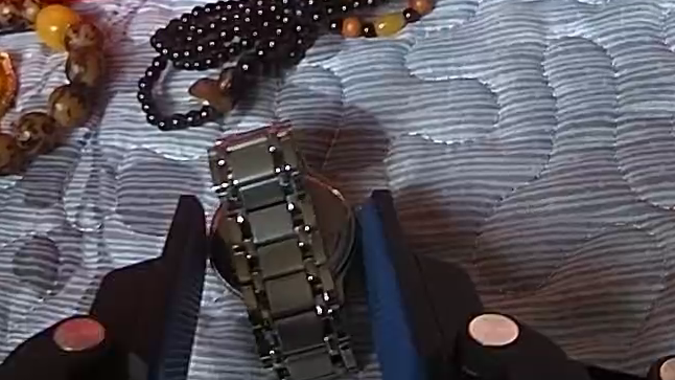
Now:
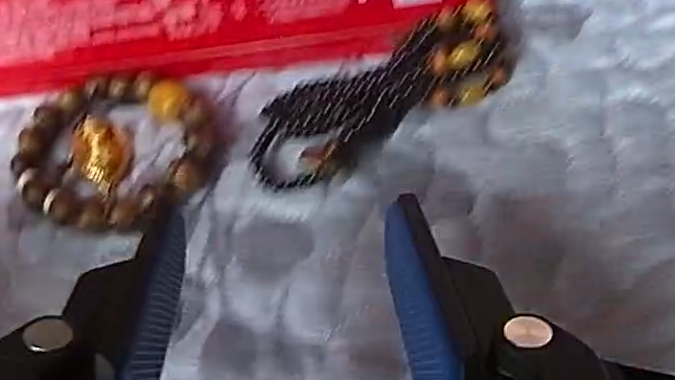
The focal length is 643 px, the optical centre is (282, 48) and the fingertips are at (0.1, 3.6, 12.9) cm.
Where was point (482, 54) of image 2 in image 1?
out of view
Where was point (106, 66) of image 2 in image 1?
out of view
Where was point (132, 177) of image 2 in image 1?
[14, 110]
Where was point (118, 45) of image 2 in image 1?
out of view
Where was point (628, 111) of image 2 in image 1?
[570, 52]
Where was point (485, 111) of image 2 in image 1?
[404, 43]
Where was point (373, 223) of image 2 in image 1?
[270, 168]
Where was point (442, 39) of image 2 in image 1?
out of view
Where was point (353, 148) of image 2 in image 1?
[252, 79]
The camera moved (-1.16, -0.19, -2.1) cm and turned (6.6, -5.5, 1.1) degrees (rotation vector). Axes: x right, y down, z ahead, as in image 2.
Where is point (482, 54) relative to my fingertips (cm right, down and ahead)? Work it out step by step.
Match in image 1: out of view, so can't triangulate
Depth by eye ≈ 16.8 cm
Right of the camera ≈ 5.4 cm
Down from the camera ≈ 0.2 cm
From the fingertips = (right, down, depth) - fingertips = (5.4, 0.2, 16.8) - (0.1, 3.6, 12.9) = (5.3, -3.4, 3.9) cm
If I closed now, would that point be between the fingertips? no
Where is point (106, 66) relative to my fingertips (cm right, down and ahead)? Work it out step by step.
Match in image 1: out of view, so can't triangulate
Depth by eye ≈ 22.8 cm
Right of the camera ≈ -6.4 cm
Down from the camera ≈ 0.7 cm
From the fingertips = (right, down, depth) - fingertips = (-6.4, 0.7, 22.8) - (0.1, 3.6, 12.9) = (-6.5, -2.9, 9.9) cm
If I closed now, would that point be between the fingertips? no
